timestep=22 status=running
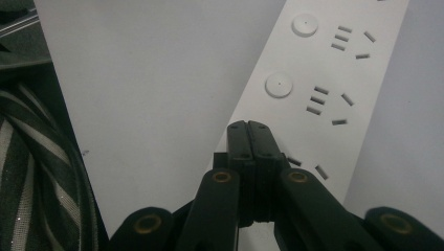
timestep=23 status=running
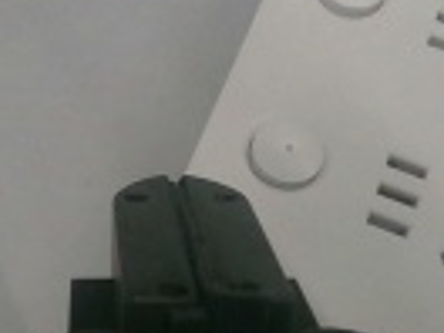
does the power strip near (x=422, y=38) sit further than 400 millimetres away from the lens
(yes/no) No
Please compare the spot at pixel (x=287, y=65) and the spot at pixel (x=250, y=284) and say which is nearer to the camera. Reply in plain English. The closer one is the spot at pixel (x=250, y=284).
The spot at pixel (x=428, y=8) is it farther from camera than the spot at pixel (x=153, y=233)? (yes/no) Yes
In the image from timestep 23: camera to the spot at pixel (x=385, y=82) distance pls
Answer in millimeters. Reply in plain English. About 159 millimetres from the camera.
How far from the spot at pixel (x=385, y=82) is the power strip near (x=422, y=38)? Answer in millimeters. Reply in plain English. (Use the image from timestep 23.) That's roughly 14 millimetres.
